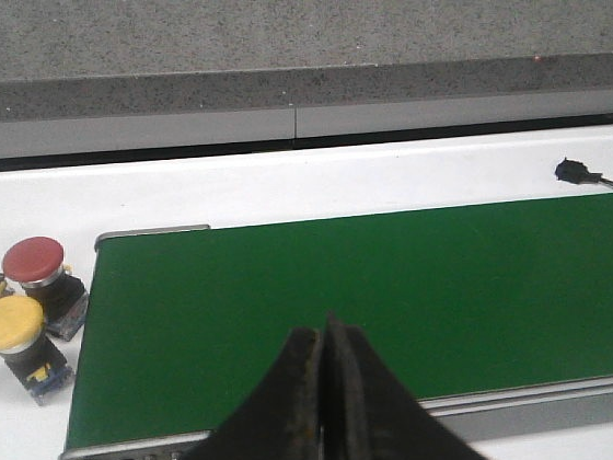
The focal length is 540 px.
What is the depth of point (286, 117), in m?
0.539
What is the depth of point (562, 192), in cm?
52.9
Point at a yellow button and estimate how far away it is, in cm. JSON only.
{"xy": [14, 334], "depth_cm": 31.9}
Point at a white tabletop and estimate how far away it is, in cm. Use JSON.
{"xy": [301, 186], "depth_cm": 52.4}
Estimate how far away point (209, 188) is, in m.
0.517
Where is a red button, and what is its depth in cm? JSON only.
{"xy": [36, 268], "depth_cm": 35.3}
